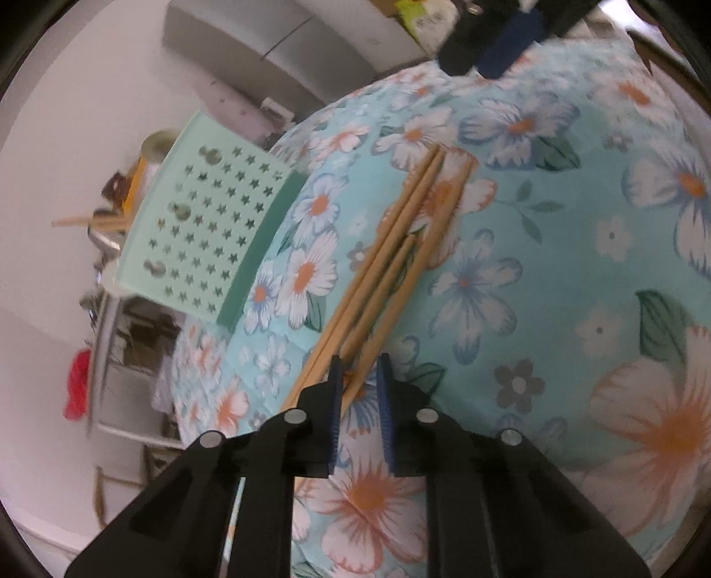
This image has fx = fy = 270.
**what is distance of the spot at (x=257, y=288) to the camera
(Unit: millimetres)**
231 mm.

**The spot at (x=490, y=295) closer than the mint perforated plastic basket near (x=209, y=231)? (yes/no)**
Yes.

**how far between the spot at (x=531, y=179) and the mint perforated plastic basket near (x=209, y=231)
(Unit: millimetres)**
250 mm.

**how far between the spot at (x=257, y=288) and the spot at (x=356, y=286)
(Unit: millimetres)**
125 mm.

**Which of these is closer to the viewer: the spot at (x=356, y=286) or the spot at (x=531, y=179)?**
The spot at (x=531, y=179).

**Could you estimate how far the spot at (x=273, y=332) is from the camera? (Unit: millimetres)**
191 mm.

**Estimate depth: the spot at (x=541, y=447). (Unit: millimetres)**
60 mm.

